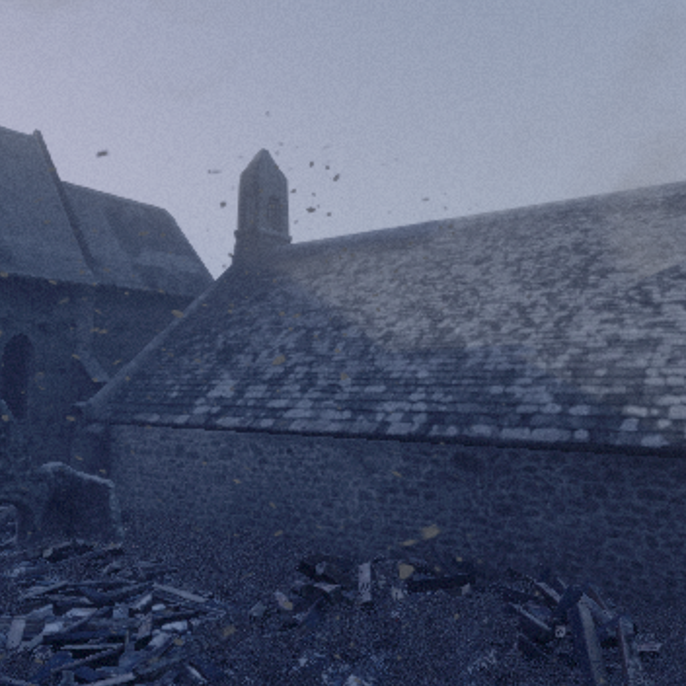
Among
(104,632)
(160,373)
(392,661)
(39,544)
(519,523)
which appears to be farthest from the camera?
(160,373)

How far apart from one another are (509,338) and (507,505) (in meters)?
3.80

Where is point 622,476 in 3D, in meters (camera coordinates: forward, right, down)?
(10.56, 4.71, 2.20)

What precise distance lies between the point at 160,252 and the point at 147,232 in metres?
1.21

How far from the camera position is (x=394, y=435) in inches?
512

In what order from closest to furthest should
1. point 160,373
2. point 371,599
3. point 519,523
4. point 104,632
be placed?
point 104,632
point 371,599
point 519,523
point 160,373

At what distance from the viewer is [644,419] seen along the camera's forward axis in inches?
418

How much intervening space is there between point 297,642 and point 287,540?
17.7 ft

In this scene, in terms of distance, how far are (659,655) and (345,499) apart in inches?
272

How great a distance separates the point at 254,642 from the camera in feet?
30.4

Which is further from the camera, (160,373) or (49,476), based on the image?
(160,373)

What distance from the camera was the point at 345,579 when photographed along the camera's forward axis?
11.3m

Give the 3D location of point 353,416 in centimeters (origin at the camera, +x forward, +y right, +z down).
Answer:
(1402, 27, 157)

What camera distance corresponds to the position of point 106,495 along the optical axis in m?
14.7

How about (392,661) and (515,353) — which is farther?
(515,353)

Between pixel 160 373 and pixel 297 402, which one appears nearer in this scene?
pixel 297 402

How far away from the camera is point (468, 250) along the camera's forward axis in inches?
703

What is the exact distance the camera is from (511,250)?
16892 mm

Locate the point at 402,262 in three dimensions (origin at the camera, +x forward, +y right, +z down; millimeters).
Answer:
(18903, 1852, -2523)

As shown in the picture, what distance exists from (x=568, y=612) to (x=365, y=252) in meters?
13.5

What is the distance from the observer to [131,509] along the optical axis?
17.9 metres

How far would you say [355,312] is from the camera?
17.5m

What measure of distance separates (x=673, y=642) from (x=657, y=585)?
109 centimetres
